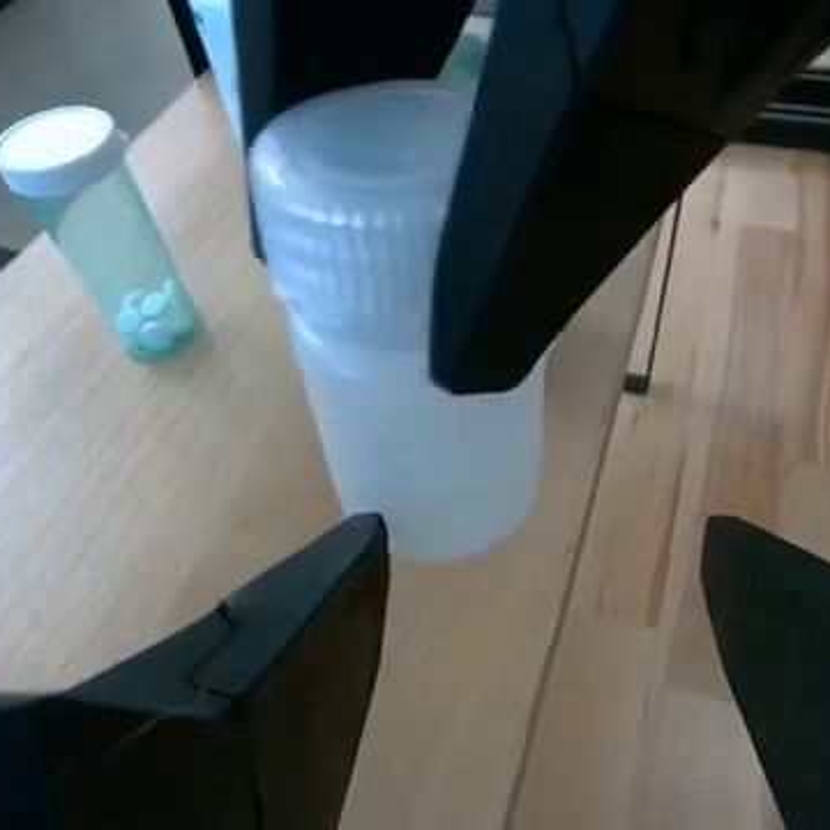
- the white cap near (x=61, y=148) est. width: 0.026 m.
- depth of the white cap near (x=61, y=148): 0.164 m.
